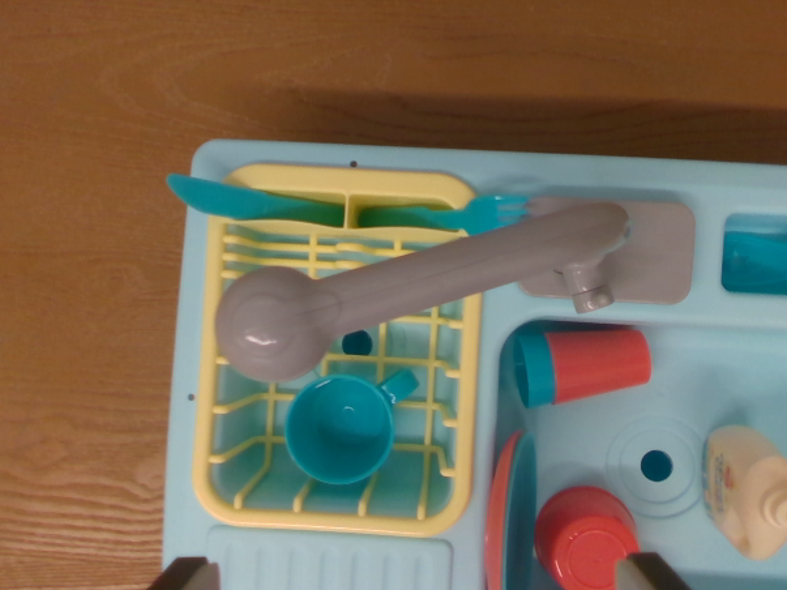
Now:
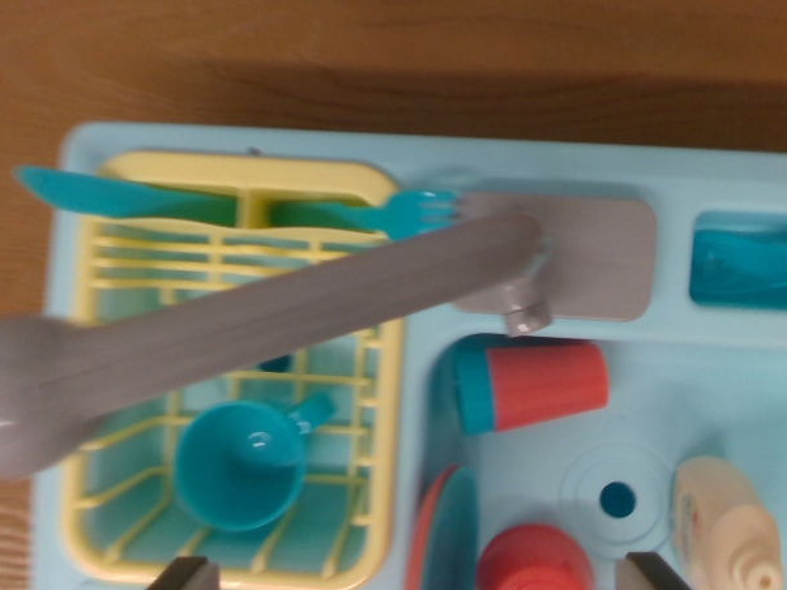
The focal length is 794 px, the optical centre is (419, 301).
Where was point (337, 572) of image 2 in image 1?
[427, 516]
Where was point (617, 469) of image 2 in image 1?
[656, 439]
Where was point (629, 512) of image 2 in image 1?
[666, 476]
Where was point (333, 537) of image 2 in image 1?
[418, 490]
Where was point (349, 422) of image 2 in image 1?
[424, 398]
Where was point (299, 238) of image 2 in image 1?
[387, 237]
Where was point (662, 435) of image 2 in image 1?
[694, 408]
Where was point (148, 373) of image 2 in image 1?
[367, 310]
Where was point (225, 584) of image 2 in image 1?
[331, 527]
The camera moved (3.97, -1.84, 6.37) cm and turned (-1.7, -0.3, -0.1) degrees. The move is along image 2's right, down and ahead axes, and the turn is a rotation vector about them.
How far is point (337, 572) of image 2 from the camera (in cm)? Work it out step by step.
Match in image 1: (427, 516)
Lens distortion: small
Corrected for the turn = (427, 516) rotated by (1.7, 0.3, 0.1) degrees = (431, 491)
Shift in x = 431 - 337 = 94 px
Pixels from centre = 431 - 419 = 12 px
Depth = (focal length × move right - pixels from centre × move ahead) / shift = (794 × 3.97 - 12 × 6.37) / 94 = (3152.18 - 76.44) / 94 = 3075.74 / 94 = 32.7 cm
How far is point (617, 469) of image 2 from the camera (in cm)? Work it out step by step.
Match in image 1: (656, 439)
Lens distortion: small
Corrected for the turn = (656, 439) rotated by (1.7, 0.3, 0.1) degrees = (659, 415)
Shift in y = 415 - 469 = -54 px
Pixels from centre = 415 - 301 = 114 px
Depth = (focal length × move down - pixels from centre × move ahead) / shift = (794 × (-1.84) - 114 × 6.37) / (-54) = (-1460.96 - 726.18) / (-54) = -2187.14 / (-54) = 40.5 cm
